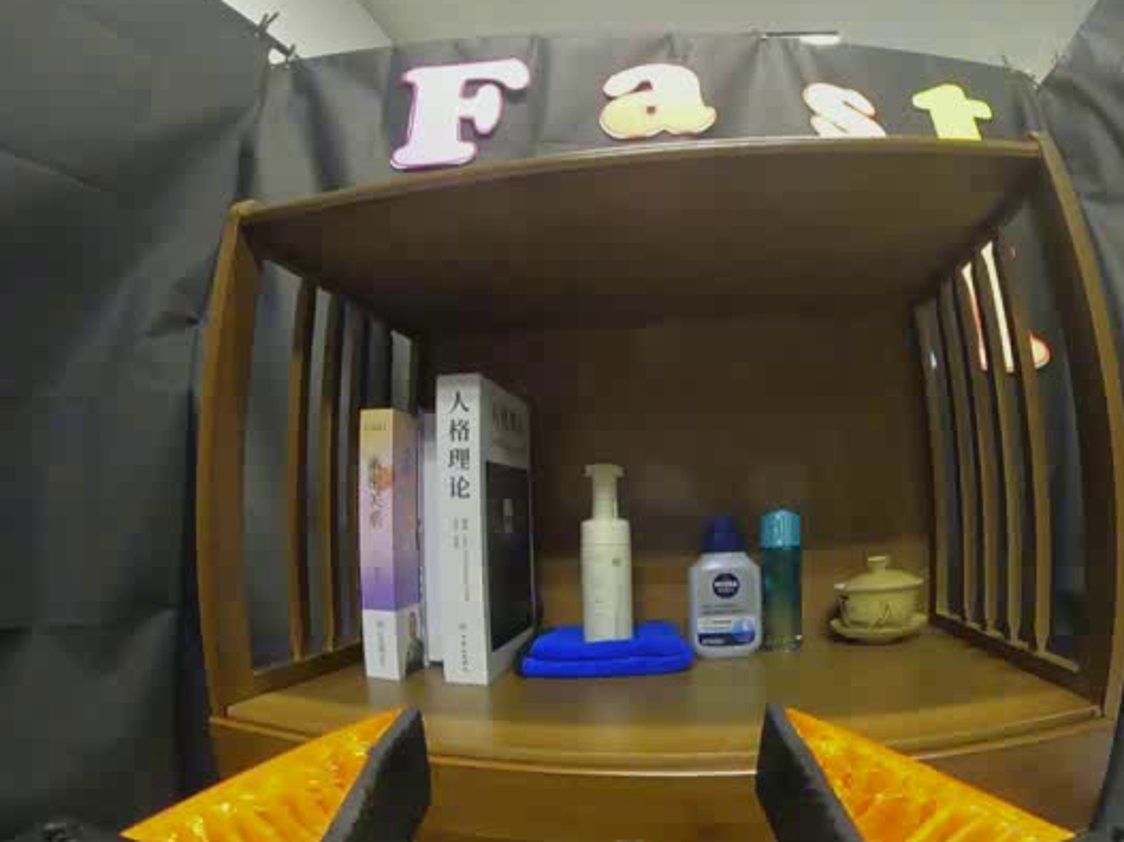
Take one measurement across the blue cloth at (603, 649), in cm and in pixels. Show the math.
Actual size ≈ 12.7 cm
Edges: (527, 653), (689, 646)
Apparent size = √((689 − 527)² + (653 − 646)²) = 162 px
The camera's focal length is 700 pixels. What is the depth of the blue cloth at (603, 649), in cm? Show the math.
Distance = focal length × actual size ÷ apparent size = 700 × 12.7 ÷ 162 = 54.9 cm
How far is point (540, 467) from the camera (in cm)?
71.4
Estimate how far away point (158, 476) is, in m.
0.853
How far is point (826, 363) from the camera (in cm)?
68.9
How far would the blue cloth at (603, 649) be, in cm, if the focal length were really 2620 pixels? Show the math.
Distance = focal length × actual size ÷ apparent size = 2620 × 12.7 ÷ 162 = 205.4 cm
